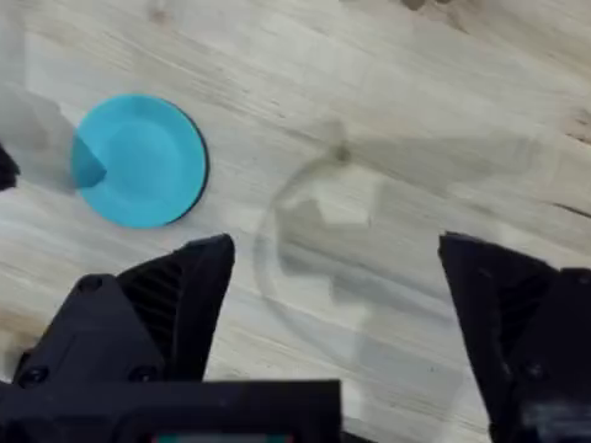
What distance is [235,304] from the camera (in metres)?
0.423

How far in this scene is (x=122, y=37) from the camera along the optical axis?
39.3 cm

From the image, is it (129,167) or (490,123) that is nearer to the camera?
(490,123)

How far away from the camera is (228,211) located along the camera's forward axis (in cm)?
41.0

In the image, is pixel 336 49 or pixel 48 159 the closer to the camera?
pixel 336 49

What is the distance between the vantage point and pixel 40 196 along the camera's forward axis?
1.379ft

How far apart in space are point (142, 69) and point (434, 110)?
0.254 m

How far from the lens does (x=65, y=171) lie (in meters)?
0.415

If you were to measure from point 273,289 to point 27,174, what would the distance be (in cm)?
24.0

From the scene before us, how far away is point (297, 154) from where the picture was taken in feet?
1.304

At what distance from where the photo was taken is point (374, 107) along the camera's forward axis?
386 millimetres

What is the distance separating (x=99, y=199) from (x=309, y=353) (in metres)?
0.234

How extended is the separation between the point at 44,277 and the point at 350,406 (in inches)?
12.09

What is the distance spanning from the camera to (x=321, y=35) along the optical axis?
0.380 metres

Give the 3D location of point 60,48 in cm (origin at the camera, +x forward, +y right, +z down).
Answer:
(39.9, -19.8, -14.8)

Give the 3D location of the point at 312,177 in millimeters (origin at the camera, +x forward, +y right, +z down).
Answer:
(400, 15, -39)

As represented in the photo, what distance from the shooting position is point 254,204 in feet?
1.336

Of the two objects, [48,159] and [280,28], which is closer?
[280,28]

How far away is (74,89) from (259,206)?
0.187 metres

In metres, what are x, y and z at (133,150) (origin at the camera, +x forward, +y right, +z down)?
(0.403, -0.139, -0.062)

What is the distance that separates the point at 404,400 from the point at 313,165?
240mm
